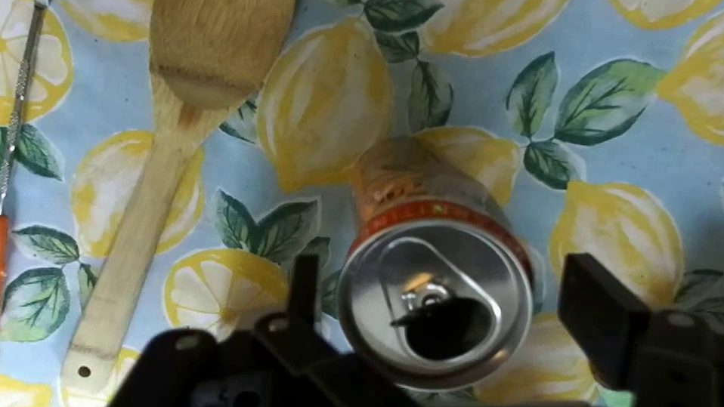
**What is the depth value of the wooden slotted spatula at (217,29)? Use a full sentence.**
The distance from the camera to the wooden slotted spatula at (217,29) is 271mm.

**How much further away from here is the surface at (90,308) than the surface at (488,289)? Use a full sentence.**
The surface at (90,308) is more remote from the camera than the surface at (488,289) by 155mm.

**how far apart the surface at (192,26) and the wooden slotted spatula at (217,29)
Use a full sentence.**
distance from the surface at (192,26) to the wooden slotted spatula at (217,29) is roughly 12mm

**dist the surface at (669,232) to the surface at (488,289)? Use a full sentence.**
The straight-line distance between the surface at (669,232) and the surface at (488,289) is 205mm.

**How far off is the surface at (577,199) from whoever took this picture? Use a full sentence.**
Seen from the camera, the surface at (577,199) lies at a depth of 302mm.

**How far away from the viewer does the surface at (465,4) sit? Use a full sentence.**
As far as I can tell, the surface at (465,4) is 275mm from the camera.

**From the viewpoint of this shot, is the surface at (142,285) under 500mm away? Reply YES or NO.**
YES

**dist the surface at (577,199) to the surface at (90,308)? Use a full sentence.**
The surface at (577,199) and the surface at (90,308) sit about 276mm from each other.

